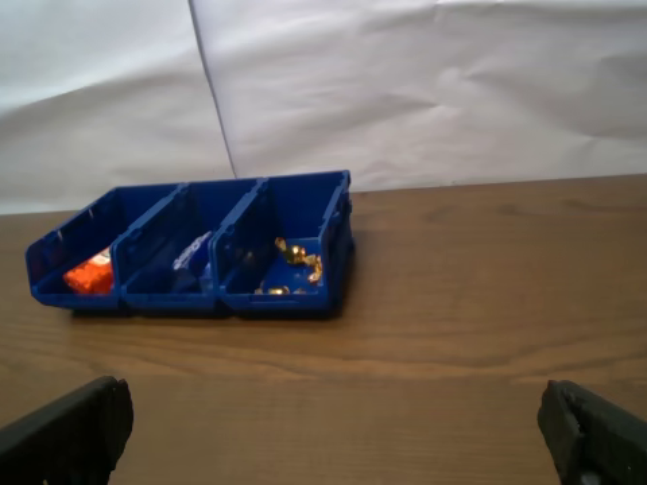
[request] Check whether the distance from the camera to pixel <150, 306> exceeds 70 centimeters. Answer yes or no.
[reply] No.
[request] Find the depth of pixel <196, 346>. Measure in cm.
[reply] The camera is 39 centimeters from pixel <196, 346>.
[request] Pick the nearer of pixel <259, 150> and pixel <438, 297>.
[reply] Pixel <438, 297>, I think.
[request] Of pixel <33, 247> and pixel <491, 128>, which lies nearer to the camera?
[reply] Pixel <33, 247> is closest.
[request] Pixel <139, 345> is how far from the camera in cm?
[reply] Looks like 40 centimeters.
